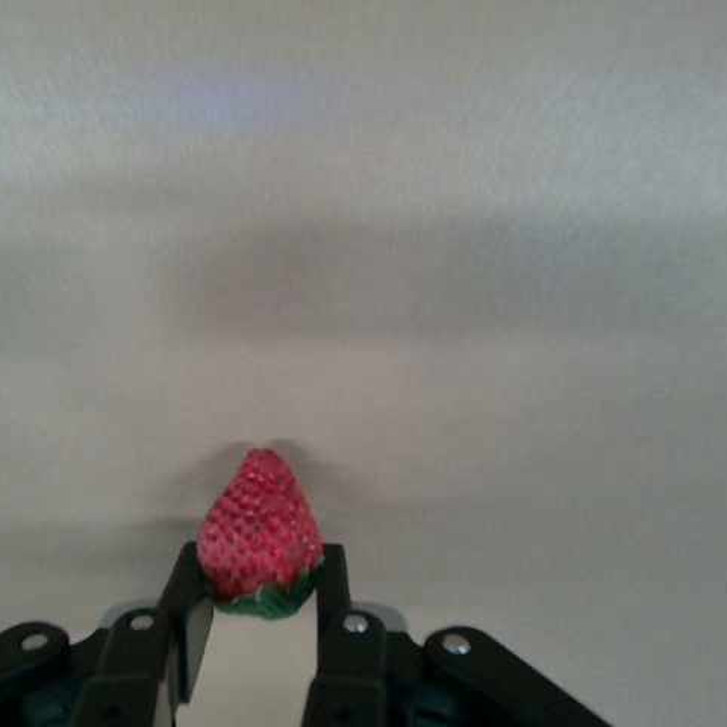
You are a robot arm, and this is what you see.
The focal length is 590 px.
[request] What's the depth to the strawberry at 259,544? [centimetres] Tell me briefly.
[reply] Roughly 14.0 cm from the viewpoint.
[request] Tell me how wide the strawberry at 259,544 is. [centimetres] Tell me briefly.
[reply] Roughly 2.9 cm.
